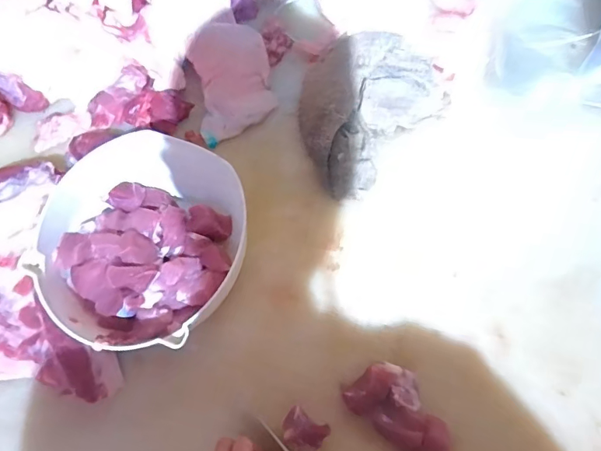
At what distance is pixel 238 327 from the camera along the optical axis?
520 mm

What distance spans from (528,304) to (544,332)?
0.035m

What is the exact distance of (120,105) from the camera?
23.50 inches

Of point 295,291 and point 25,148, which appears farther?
point 25,148

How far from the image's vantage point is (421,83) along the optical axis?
1.936 feet

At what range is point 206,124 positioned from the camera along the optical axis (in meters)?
0.605

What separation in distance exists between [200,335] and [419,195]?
0.316m

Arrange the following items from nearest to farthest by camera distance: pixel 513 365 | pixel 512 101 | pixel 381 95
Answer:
pixel 513 365, pixel 381 95, pixel 512 101

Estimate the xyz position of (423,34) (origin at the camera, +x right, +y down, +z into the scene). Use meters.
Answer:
(0.174, -0.272, 0.657)

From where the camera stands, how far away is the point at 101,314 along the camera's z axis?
1.573ft

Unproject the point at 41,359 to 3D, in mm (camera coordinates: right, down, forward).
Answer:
(-282, 146, 479)

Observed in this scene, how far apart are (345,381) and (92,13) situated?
57.6cm

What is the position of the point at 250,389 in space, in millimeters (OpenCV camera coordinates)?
(-56, 184, 499)

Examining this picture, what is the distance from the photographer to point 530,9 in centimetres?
67.8

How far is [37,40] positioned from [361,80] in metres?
0.424

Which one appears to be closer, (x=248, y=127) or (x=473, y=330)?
(x=473, y=330)

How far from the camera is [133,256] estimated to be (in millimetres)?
479

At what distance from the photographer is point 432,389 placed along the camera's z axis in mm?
486

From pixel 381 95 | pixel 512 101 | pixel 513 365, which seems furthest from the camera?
pixel 512 101

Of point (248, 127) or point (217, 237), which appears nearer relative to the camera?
point (217, 237)

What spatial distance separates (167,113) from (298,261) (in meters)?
0.262

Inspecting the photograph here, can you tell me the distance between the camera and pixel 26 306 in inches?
19.27

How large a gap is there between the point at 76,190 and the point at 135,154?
0.075 m
